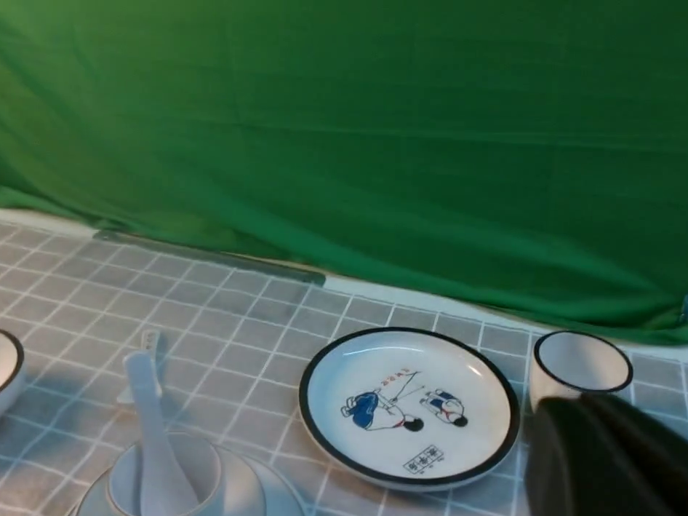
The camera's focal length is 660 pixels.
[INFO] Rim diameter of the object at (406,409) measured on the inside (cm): 17
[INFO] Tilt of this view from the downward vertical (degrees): 56
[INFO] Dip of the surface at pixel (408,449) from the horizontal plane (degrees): 2
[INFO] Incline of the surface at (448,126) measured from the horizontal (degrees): 88
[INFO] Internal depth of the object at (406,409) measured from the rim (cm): 2
